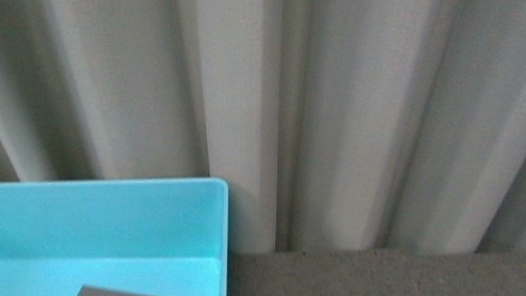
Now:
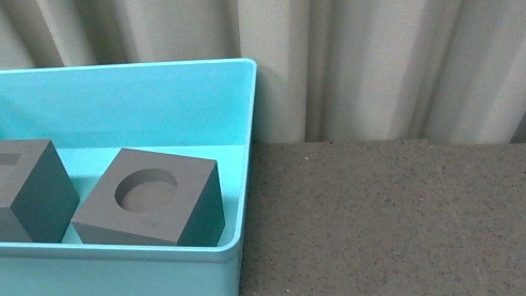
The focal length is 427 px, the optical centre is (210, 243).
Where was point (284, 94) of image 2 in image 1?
[255, 210]
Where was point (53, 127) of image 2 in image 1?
[8, 240]
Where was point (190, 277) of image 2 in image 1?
out of view
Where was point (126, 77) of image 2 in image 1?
[88, 194]
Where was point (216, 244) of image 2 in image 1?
out of view
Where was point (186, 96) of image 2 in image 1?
[153, 213]
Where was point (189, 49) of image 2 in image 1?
[156, 165]
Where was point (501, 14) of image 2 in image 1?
[463, 140]
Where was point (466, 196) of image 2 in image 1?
out of view
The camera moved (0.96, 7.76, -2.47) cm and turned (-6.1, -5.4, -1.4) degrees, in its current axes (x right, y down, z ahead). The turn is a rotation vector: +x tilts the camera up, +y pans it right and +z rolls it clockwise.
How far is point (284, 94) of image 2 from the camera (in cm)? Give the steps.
Same point in image 1: (255, 210)
Lens distortion: small
Corrected for the turn = (255, 210) rotated by (6.1, 5.4, 1.4) degrees = (299, 164)
Shift in y = 164 - 94 = 70 px
Pixels from centre = 164 - 243 = -79 px
Depth = (focal length * move down - pixels from centre * move ahead) / shift = (427 * 7.76 - (-79) * (-2.47)) / 70 = (3313.52 - 195.13) / 70 = 3118.39 / 70 = 44.5 cm
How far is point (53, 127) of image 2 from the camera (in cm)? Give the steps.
Same point in image 1: (8, 240)
Lens distortion: small
Corrected for the turn = (8, 240) rotated by (6.1, 5.4, 1.4) degrees = (55, 191)
Shift in y = 191 - 127 = 64 px
Pixels from centre = 191 - 243 = -52 px
Depth = (focal length * move down - pixels from centre * move ahead) / shift = (427 * 7.76 - (-52) * (-2.47)) / 64 = (3313.52 - 128.44) / 64 = 3185.08 / 64 = 49.8 cm
